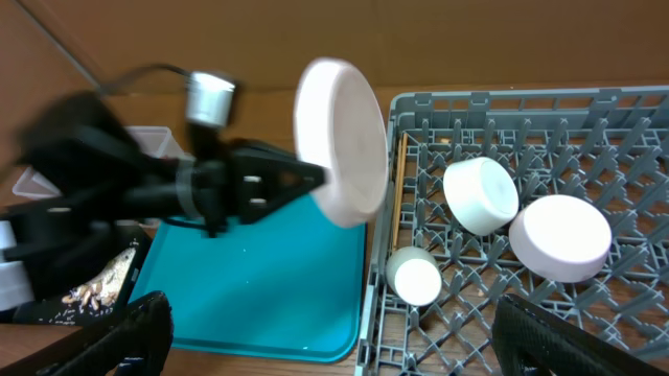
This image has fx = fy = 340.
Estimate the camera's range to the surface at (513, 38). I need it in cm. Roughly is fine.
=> The camera is 62 cm from the surface at (513, 38).
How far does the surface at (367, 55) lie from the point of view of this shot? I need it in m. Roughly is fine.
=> Approximately 0.73 m.
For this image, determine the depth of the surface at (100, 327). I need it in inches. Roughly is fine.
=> The depth is 3 in.
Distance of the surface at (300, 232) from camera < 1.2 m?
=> yes
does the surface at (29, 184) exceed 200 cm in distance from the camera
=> no
